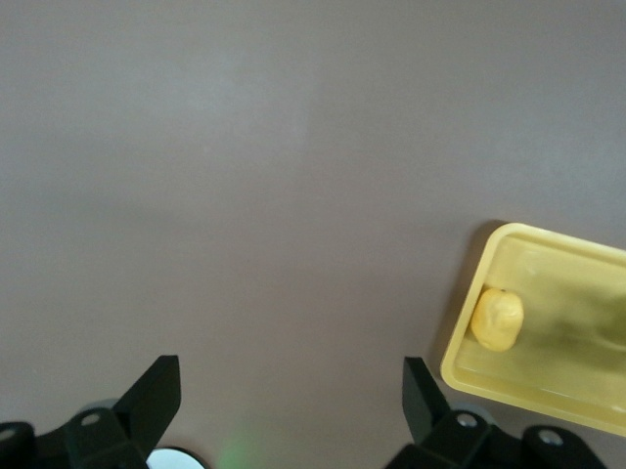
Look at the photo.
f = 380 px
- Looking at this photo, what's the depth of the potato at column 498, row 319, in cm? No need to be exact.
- About 51cm.
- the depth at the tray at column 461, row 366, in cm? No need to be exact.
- About 56cm.
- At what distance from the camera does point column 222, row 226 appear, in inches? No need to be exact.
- About 22in.
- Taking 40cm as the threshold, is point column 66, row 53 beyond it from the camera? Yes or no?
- Yes.
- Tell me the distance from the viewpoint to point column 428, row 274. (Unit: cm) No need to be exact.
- About 54cm.
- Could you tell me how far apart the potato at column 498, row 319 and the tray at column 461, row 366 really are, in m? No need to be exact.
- About 0.10m.
